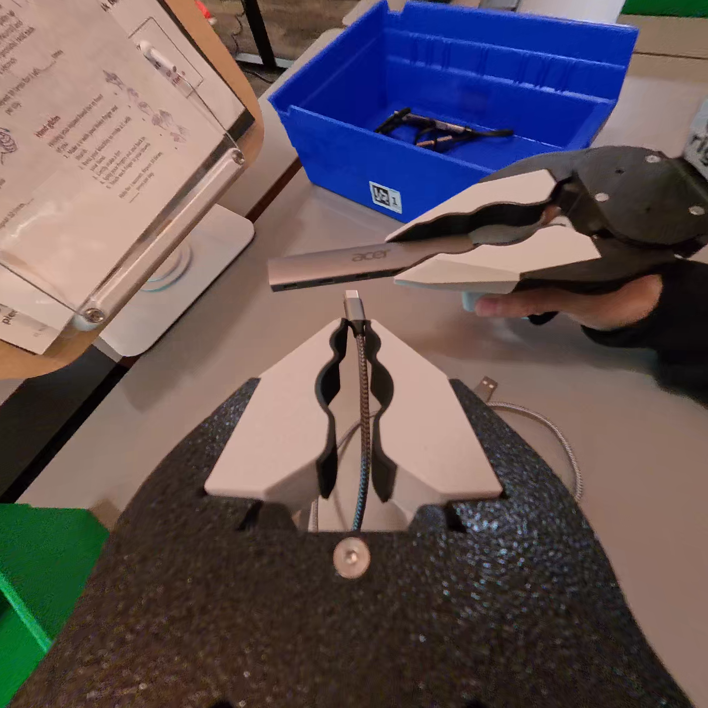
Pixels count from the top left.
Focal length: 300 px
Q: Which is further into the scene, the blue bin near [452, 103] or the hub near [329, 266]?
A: The blue bin
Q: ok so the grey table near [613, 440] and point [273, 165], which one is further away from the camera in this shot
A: Point [273, 165]
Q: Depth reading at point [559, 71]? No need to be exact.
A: 31 centimetres
